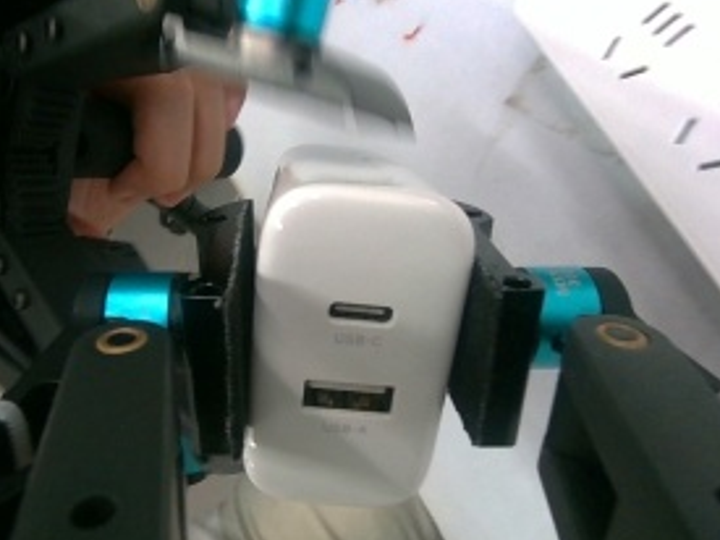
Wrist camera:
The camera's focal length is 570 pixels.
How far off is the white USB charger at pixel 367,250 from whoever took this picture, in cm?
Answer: The camera is 9 centimetres from the white USB charger at pixel 367,250.
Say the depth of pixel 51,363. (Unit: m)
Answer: Somewhere near 0.07 metres.
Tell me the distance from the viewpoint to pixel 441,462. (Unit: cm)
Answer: The depth is 22 centimetres.
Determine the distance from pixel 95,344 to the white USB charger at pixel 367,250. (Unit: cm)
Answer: I get 4 centimetres.
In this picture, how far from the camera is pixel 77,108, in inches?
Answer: Roughly 5 inches from the viewpoint.
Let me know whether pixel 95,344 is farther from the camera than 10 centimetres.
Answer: no
